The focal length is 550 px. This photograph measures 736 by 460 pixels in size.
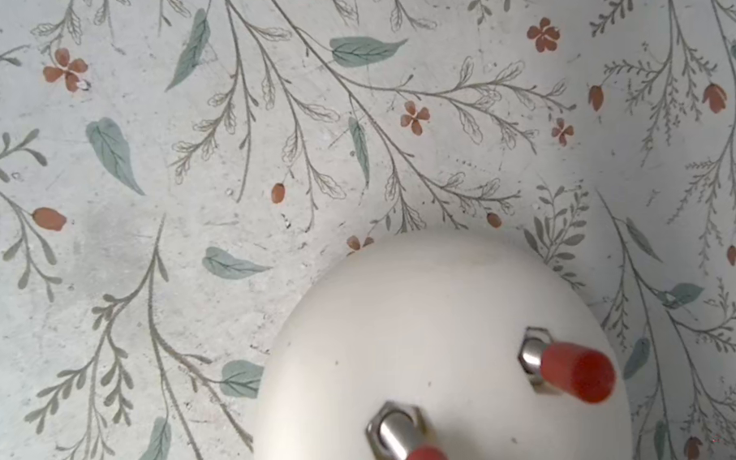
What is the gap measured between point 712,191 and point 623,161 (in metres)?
0.057

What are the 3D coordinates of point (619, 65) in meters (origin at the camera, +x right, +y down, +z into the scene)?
(0.131, -0.080, 0.270)

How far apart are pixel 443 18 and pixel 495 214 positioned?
90mm

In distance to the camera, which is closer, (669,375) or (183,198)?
(183,198)

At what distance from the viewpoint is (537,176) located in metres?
0.258

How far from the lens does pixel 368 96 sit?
0.806 feet

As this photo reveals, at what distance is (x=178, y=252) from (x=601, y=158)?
0.661ft

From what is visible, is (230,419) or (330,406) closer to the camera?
(330,406)

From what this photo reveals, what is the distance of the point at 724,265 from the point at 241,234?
24.8 cm

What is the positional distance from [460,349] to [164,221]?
0.142m

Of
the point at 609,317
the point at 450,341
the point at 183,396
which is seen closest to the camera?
the point at 450,341

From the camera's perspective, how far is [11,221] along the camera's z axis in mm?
219

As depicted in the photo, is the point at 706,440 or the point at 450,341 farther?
the point at 706,440

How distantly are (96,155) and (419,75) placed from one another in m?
0.137

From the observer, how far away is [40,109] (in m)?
0.223

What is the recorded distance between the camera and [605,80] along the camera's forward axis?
268mm

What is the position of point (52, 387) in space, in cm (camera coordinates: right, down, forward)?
(-11.6, 5.5, 21.8)

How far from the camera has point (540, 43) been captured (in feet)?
0.860

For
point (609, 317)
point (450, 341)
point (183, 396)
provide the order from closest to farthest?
point (450, 341)
point (183, 396)
point (609, 317)

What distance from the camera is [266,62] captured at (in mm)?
239

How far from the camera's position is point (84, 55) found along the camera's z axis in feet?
0.743

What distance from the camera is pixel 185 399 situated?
0.226 metres

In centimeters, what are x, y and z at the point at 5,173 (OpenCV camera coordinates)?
(-13.3, -2.0, 22.0)
